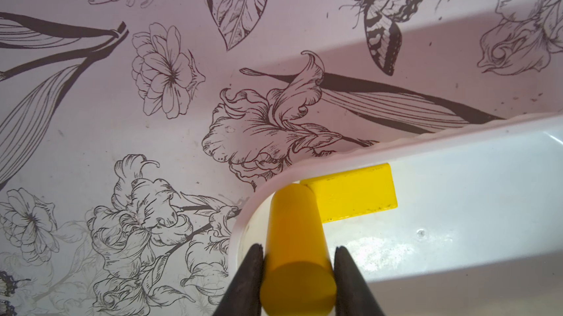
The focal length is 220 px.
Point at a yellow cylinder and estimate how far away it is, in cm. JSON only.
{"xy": [298, 290], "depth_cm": 7.4}
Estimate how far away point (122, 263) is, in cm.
19.1
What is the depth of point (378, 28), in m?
0.16
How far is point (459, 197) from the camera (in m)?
0.17
